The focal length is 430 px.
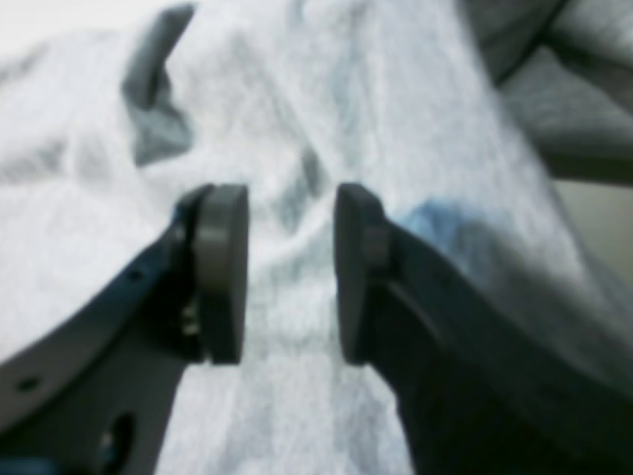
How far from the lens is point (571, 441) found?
0.049 metres

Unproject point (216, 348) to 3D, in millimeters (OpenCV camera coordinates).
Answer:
(-22, 25, 94)

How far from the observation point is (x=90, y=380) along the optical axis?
2.29 inches

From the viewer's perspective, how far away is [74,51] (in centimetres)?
25.0

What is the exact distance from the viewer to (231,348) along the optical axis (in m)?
0.094

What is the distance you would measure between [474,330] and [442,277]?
0.015m

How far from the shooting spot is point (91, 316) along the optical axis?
0.069 meters

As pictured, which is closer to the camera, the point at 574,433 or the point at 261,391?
the point at 574,433

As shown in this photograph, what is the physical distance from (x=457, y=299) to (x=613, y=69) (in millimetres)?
141

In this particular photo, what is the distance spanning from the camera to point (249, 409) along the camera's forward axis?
0.186m

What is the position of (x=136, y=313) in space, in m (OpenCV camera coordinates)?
(-0.031, 0.013, 0.070)

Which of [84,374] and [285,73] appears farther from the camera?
[285,73]

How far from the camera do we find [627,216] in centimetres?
15.4

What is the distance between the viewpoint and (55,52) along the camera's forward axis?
0.838 feet

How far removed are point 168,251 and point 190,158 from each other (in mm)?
122

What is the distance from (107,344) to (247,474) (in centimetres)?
14.6

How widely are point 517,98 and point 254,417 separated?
0.562ft

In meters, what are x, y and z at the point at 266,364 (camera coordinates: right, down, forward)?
(-0.022, 0.056, 0.188)

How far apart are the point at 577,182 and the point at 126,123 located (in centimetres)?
19.2

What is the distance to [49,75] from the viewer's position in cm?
24.8
